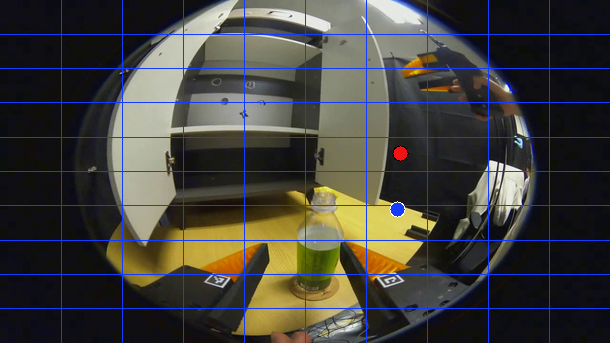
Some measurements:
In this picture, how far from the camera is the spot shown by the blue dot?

59.7 cm

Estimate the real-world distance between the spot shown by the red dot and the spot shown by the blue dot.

75.5 cm

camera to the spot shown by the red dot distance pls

111.5 cm

